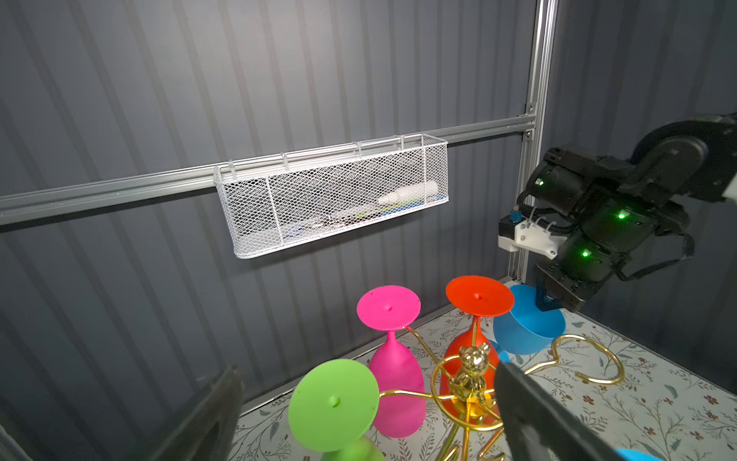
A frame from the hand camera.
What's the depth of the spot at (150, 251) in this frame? Somewhere near 17 inches.
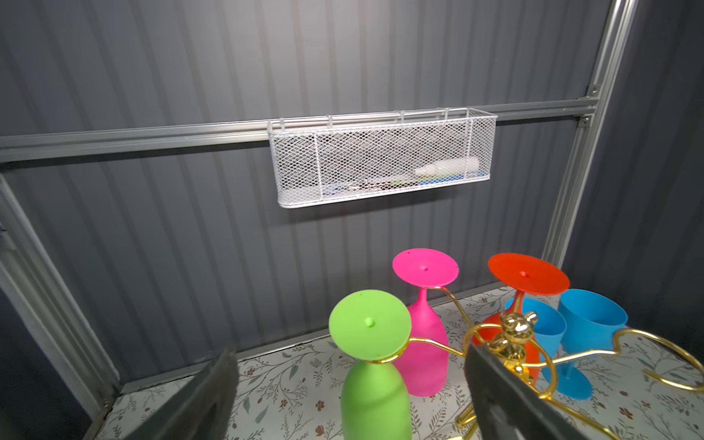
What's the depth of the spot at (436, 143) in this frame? Somewhere near 17 inches.
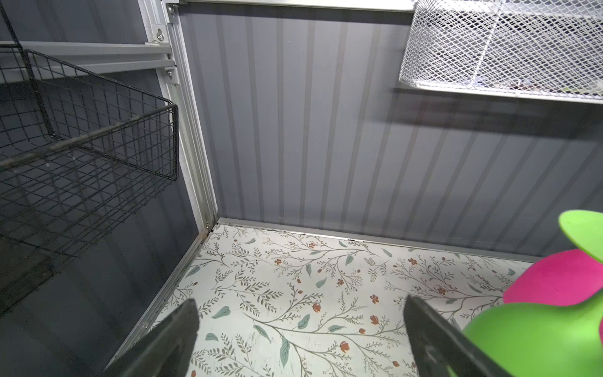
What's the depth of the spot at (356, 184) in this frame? Somewhere near 20 inches.
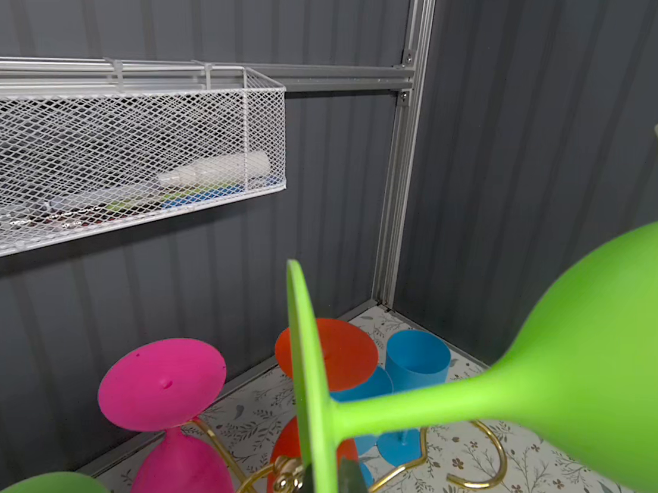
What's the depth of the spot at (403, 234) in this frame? Somewhere near 35 inches.
